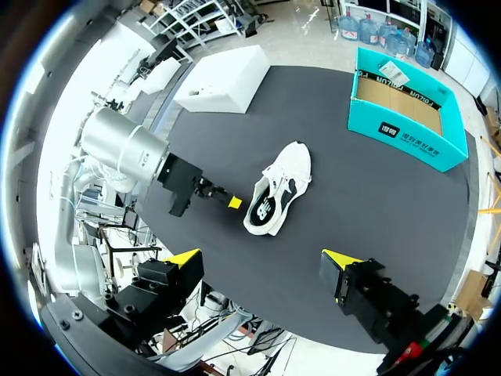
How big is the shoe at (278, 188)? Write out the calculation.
Real size ≈ 28.2 cm
Endpoints: (249, 232), (307, 148)
Apparent size = √((307 - 249)² + (232 - 148)²) = 102 px
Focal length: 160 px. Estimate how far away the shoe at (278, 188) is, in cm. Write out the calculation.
Depth = focal length × real size / apparent size = 160 × 28.2 / 102 = 44.2 cm
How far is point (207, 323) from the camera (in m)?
0.89
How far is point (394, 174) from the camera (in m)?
0.37
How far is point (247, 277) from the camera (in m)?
0.49
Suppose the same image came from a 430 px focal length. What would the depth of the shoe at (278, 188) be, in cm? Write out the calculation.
Depth = focal length × real size / apparent size = 430 × 28.2 / 102 = 118.9 cm
